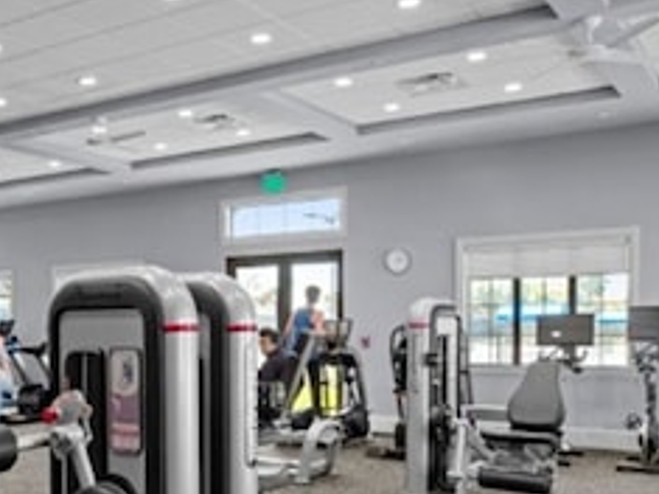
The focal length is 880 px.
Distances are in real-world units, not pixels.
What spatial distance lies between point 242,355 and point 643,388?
25.0 feet

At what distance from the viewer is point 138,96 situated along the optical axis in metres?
8.28

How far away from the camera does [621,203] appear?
386 inches

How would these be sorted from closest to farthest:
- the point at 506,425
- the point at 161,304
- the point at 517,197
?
the point at 161,304 < the point at 506,425 < the point at 517,197

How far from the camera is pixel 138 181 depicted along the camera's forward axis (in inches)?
465

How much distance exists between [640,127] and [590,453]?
128 inches

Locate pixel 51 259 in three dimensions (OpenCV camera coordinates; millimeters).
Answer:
(-4232, 159, 12969)

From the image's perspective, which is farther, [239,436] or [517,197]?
[517,197]

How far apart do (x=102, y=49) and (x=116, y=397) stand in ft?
15.5

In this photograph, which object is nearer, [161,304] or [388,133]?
[161,304]

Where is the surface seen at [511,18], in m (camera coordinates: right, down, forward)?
(1.18, -1.55, 6.78)

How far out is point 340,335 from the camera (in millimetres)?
7298

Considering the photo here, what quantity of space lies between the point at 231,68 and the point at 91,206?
5.79 m

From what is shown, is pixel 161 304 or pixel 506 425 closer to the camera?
pixel 161 304

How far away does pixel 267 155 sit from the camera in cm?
1062

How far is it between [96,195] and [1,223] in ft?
6.70

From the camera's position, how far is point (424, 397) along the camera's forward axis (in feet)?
22.1

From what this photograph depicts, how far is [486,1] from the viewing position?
654 centimetres

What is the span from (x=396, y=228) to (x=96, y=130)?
370cm

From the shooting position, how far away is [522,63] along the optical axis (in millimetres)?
7875

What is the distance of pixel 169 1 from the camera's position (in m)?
6.03

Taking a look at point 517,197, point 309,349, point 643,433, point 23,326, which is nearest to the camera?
point 309,349

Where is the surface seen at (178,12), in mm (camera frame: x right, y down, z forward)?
(-1078, -1621, 6254)
